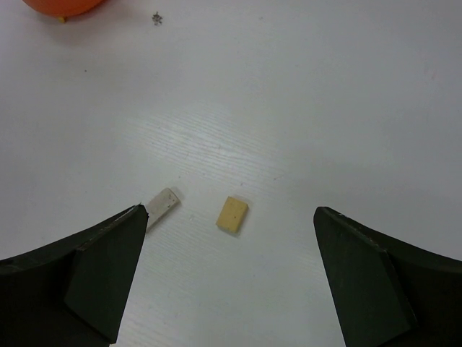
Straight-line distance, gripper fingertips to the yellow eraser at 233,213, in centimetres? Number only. 13.9
